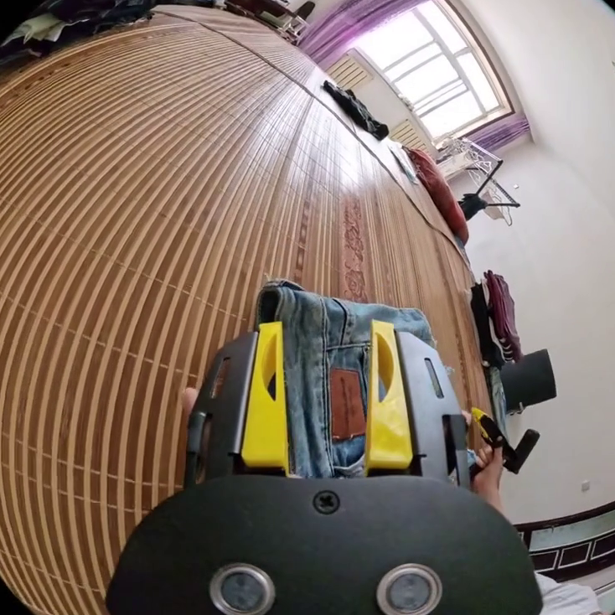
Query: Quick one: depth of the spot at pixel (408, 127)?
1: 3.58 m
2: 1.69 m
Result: 1
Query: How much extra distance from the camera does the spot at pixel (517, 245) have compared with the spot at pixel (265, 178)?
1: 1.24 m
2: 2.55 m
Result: 2
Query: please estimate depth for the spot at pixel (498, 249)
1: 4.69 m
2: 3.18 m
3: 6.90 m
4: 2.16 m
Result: 2
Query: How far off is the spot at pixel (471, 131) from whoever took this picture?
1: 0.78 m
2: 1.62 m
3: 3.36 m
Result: 3
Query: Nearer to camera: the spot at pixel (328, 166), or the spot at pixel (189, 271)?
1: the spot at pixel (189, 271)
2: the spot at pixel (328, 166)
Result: 1
